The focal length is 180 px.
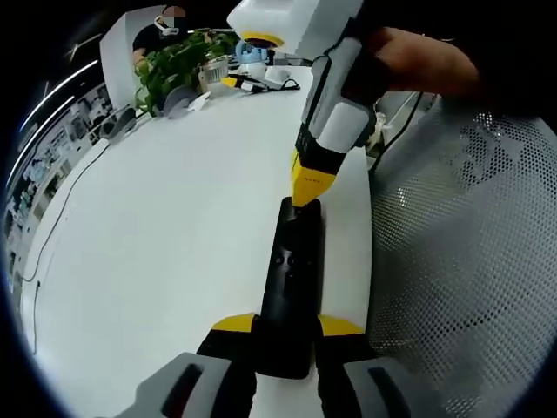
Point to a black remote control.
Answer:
[291,279]

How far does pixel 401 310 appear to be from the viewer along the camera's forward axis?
10.4 centimetres

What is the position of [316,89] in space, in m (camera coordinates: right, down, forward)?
(0.020, -0.094, 0.102)

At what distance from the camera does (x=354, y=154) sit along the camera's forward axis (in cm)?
23.8

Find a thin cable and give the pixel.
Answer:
(53, 227)

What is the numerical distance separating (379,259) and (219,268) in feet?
0.451

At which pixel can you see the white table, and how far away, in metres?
(174, 226), 0.166 metres

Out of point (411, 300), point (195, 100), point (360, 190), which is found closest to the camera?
point (411, 300)

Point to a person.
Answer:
[161,26]

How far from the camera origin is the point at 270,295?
12.0 centimetres

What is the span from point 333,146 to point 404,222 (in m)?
0.093

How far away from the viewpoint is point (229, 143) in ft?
0.845

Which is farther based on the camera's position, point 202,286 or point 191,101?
point 191,101

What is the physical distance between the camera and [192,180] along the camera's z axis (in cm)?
20.7

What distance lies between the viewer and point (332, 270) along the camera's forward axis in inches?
5.61

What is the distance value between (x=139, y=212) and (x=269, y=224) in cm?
17.4

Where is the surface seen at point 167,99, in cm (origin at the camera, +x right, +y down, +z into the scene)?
(-31.6, -32.5, 31.9)

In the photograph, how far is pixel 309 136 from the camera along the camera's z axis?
0.345 ft

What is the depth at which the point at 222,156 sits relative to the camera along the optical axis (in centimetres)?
23.6

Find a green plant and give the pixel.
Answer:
(174, 62)

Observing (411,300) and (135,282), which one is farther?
(135,282)

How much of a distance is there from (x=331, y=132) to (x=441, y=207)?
3.79 inches
